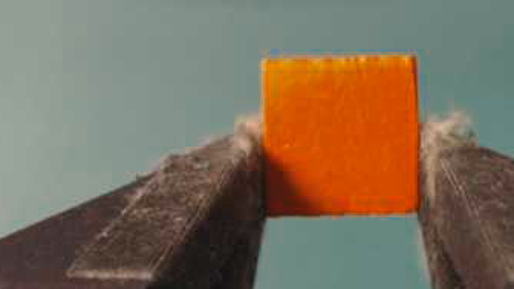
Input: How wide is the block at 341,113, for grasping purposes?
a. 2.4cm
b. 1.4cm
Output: a.
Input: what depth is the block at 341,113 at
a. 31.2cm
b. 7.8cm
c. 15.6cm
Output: c.
